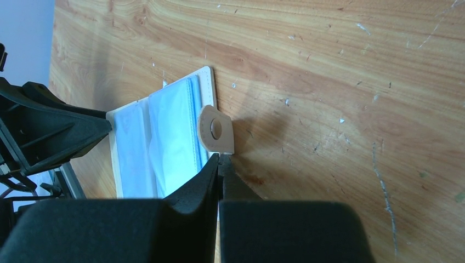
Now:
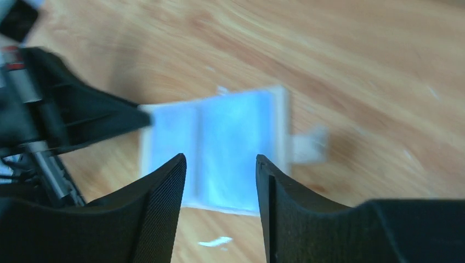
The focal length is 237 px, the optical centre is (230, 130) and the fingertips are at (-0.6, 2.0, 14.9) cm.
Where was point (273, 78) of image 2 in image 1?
[201, 58]
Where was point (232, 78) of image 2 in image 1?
[169, 69]
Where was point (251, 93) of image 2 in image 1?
[181, 80]
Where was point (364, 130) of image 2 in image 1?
[292, 98]
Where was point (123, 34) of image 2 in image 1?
[95, 50]
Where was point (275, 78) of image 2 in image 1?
[202, 59]
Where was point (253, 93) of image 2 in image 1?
[182, 79]
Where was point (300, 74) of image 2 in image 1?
[221, 46]
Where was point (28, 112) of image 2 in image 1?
out of view
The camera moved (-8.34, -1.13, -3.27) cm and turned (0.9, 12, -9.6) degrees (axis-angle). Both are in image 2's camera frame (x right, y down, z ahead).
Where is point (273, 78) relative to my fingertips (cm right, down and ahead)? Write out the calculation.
Match in image 1: (201, 58)
Lens distortion: small
With the camera's turn undone = (201, 58) rotated by (-0.9, -12, 9.6) degrees = (162, 51)
Parallax in x = 162 - 273 = -111 px
Pixels from centre = 162 - 230 = -68 px
Depth = (focal length · move right - pixels from centre · move ahead) / parallax = (237 · (-8.34) - (-68) · (-3.27)) / (-111) = (-1976.58 - 222.36) / (-111) = -2198.94 / (-111) = 19.8 cm
Right of the camera = (x - centre x) · depth / focal length = (273 - 230) · 19.8 / 237 = 3.6 cm
Down from the camera = (y - centre y) · depth / focal length = (78 - 130) · 19.8 / 237 = -4.3 cm
From the fingertips = (right, down, depth) - fingertips = (3.6, -4.3, 19.8) - (-0.6, 2.0, 14.9) = (4.2, -6.3, 4.9) cm
Between the fingers? no
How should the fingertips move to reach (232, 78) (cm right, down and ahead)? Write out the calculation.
Match in image 1: (169, 69)
Lens distortion: small
With the camera's turn undone = (169, 69) rotated by (-0.9, -12, 9.6) degrees = (125, 54)
Parallax in x = 125 - 232 = -107 px
Pixels from centre = 125 - 230 = -105 px
Depth = (focal length · move right - pixels from centre · move ahead) / parallax = (237 · (-8.34) - (-105) · (-3.27)) / (-107) = (-1976.58 - 343.35) / (-107) = -2319.93 / (-107) = 21.7 cm
Right of the camera = (x - centre x) · depth / focal length = (232 - 230) · 21.7 / 237 = 0.2 cm
Down from the camera = (y - centre y) · depth / focal length = (78 - 130) · 21.7 / 237 = -4.8 cm
From the fingertips = (right, down, depth) - fingertips = (0.2, -4.8, 21.7) - (-0.6, 2.0, 14.9) = (0.8, -6.8, 6.8) cm
Between the fingers? no
